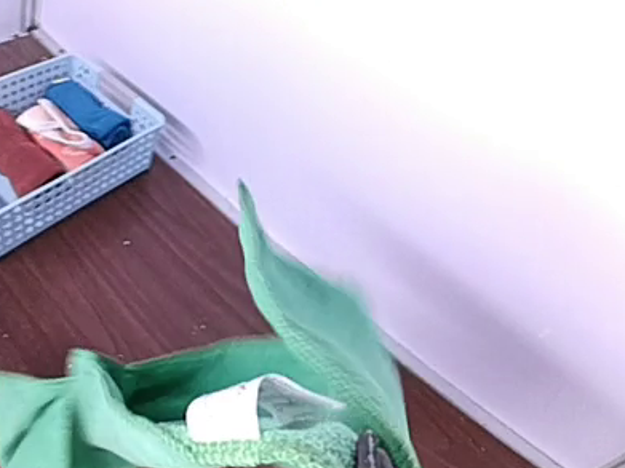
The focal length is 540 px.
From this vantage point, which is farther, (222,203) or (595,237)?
(222,203)

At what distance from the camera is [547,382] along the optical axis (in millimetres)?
560

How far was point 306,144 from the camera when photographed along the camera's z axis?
0.613 metres

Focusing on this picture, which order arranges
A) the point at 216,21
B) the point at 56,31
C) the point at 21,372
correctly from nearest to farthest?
the point at 21,372 < the point at 216,21 < the point at 56,31

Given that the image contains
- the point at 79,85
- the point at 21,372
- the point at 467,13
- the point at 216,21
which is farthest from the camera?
the point at 79,85

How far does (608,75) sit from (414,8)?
18.5 centimetres

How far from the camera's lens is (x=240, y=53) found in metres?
0.610

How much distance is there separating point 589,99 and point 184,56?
497 millimetres

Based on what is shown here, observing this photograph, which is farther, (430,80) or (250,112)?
(250,112)

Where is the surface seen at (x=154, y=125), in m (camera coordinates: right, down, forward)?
(-0.203, -0.136, 0.663)

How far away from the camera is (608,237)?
0.447 meters

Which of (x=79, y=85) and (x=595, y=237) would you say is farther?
(x=79, y=85)

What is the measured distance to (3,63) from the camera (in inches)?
29.92

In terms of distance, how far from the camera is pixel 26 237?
0.572m

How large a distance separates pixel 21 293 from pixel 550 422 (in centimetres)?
62.2

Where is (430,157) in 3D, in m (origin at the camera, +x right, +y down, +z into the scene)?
(0.117, -0.075, 0.524)

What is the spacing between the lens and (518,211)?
1.614 ft

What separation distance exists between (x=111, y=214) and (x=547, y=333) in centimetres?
52.5

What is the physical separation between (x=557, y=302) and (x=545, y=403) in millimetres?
146

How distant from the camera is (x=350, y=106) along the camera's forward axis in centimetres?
55.3

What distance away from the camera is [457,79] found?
1.536ft

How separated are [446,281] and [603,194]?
0.673 ft

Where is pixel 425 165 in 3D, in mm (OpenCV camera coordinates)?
(113, -68, 531)
